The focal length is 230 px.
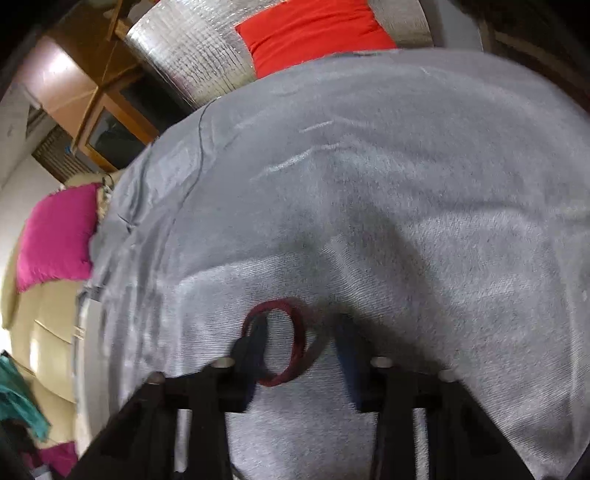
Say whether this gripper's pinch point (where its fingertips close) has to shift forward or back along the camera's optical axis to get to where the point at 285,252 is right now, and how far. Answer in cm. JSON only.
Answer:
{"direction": "forward", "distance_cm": 4.1}

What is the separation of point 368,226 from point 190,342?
178 mm

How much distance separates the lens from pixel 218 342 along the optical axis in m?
0.164

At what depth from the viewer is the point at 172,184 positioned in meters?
0.444

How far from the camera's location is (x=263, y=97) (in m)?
0.398

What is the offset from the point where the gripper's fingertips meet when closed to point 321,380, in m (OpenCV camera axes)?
(0.012, 0.030, -0.015)

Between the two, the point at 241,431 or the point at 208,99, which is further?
the point at 208,99

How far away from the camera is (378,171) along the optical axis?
16.1 centimetres

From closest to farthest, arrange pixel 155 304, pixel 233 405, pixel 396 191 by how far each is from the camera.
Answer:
pixel 233 405 < pixel 396 191 < pixel 155 304

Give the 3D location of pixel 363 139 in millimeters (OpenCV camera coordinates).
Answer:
(62, -116, 188)

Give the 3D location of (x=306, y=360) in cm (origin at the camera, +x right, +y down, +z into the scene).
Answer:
(0.5, 5.8, 12.4)

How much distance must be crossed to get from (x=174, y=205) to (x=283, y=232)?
0.959 ft

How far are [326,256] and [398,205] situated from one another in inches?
2.35

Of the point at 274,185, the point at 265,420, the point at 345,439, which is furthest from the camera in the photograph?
the point at 274,185

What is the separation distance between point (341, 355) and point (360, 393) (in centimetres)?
2.7

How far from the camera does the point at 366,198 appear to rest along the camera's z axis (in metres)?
0.154

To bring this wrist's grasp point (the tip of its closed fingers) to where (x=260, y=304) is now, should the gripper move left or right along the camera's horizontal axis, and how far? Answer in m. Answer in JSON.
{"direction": "left", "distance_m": 0.028}

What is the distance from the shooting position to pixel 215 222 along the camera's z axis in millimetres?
248

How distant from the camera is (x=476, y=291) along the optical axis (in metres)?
0.093

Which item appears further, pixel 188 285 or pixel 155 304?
pixel 155 304

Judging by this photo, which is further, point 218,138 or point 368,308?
point 218,138

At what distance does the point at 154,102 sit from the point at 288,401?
106.3cm

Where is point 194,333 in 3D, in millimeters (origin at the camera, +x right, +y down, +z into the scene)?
(-95, 66, 185)

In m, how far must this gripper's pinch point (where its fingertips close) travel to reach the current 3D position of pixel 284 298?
0.027

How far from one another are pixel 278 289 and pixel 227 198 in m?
0.159

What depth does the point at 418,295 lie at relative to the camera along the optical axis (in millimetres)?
108

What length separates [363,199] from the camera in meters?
0.155
